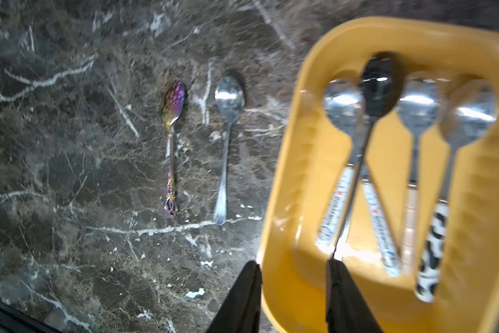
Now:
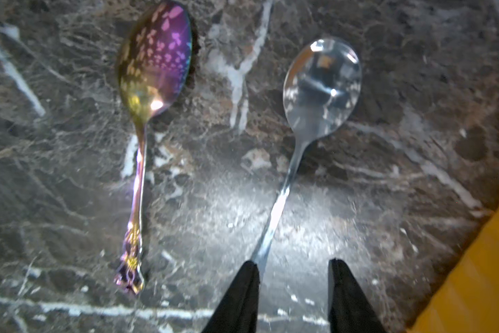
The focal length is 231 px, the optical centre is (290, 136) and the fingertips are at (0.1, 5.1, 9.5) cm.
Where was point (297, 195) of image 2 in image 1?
[233, 149]
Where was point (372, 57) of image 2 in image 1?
[249, 79]
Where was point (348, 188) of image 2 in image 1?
[253, 140]
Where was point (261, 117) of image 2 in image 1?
[213, 116]
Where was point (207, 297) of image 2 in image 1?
[204, 213]
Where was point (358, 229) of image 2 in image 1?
[263, 160]
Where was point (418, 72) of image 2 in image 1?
[268, 80]
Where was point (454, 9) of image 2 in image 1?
[275, 52]
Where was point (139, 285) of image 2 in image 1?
[175, 212]
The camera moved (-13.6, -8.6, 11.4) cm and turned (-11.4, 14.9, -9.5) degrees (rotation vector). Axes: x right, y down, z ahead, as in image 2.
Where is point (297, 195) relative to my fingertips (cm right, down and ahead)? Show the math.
Same point in image 1: (233, 149)
Lens distortion: small
Corrected for the turn = (233, 149) rotated by (11.4, -14.9, 9.5) degrees = (164, 85)
Disparity in x = 164 - 297 = -133 px
Pixels from centre = 164 - 290 = -126 px
Depth = (focal length * move right - pixels from centre * move ahead) / disparity = (231 * (-13.6) - (-126) * 11.4) / (-133) = (-3141.6 - (-1436.4)) / (-133) = -1705.2 / (-133) = 12.8 cm
Right of the camera ≈ 0.4 cm
Down from the camera ≈ 3.0 cm
From the fingertips = (right, down, depth) - fingertips = (0.4, 3.0, 12.8) - (0.1, 5.1, 9.5) = (0.3, -2.1, 3.3) cm
Between the fingers? no
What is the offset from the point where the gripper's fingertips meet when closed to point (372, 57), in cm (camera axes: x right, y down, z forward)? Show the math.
Same point in image 1: (249, 79)
Lens distortion: small
Corrected for the turn = (249, 79) rotated by (11.4, -14.9, 9.5) degrees = (193, 7)
Disparity in x = 193 - 372 = -179 px
Pixels from centre = 193 - 290 = -97 px
Depth = (focal length * move right - pixels from centre * move ahead) / disparity = (231 * (-13.6) - (-97) * 11.4) / (-179) = (-3141.6 - (-1105.8)) / (-179) = -2035.8 / (-179) = 11.4 cm
Right of the camera ≈ 4.0 cm
Down from the camera ≈ -3.7 cm
From the fingertips = (right, down, depth) - fingertips = (4.0, -3.7, 11.4) - (0.1, 5.1, 9.5) = (3.9, -8.8, 1.9) cm
Between the fingers? no
